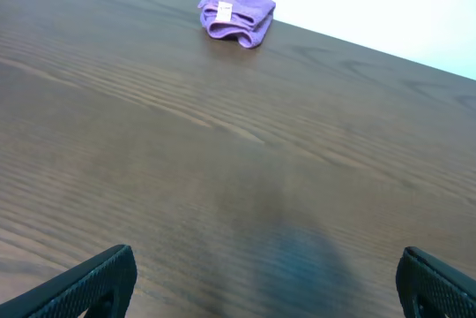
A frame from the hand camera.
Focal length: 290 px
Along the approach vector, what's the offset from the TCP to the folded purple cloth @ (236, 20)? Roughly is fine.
Approx. 16 in.

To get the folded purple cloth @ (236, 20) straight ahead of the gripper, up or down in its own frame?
Up.

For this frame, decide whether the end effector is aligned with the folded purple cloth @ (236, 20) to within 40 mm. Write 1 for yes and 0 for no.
0

